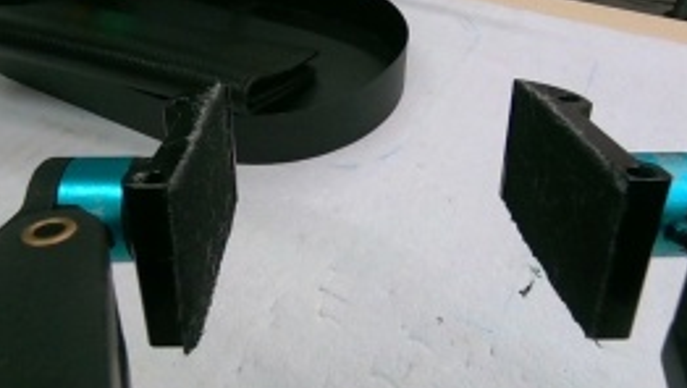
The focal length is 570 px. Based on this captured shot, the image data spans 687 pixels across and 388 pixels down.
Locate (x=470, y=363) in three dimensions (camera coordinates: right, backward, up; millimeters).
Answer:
(43, -199, -57)

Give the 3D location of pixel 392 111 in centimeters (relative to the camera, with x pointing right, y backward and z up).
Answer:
(2.6, -30.2, 4.4)

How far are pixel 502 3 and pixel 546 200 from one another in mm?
351

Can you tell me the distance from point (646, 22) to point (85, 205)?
40.8 cm

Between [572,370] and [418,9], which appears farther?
[418,9]

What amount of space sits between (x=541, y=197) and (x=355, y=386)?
0.118m

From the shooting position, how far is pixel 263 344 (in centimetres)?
20.5

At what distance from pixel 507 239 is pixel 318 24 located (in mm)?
201

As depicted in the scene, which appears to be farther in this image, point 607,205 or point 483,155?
point 483,155

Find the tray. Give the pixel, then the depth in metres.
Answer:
[360, 90], 0.266 metres

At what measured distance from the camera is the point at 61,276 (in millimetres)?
67

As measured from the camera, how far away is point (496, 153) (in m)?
0.278

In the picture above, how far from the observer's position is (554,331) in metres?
0.208

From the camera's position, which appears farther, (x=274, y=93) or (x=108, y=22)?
(x=108, y=22)

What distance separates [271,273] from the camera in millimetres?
227

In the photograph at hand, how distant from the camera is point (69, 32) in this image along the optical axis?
0.273 meters

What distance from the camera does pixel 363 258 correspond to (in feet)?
0.763

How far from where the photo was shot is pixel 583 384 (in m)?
0.194
